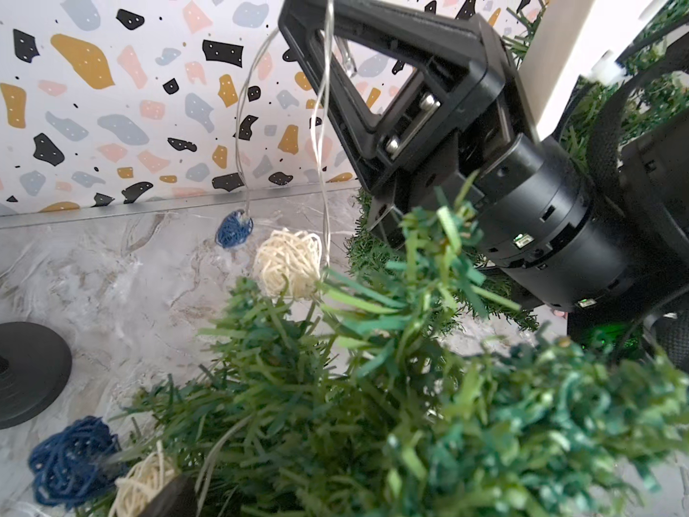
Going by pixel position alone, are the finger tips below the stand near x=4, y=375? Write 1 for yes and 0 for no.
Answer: 1
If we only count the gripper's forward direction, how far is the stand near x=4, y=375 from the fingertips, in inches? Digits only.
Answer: 8.6
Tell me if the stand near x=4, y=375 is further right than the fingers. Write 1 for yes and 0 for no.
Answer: 0
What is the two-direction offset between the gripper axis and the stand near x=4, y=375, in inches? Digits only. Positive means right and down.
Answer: (-13.3, 5.2)
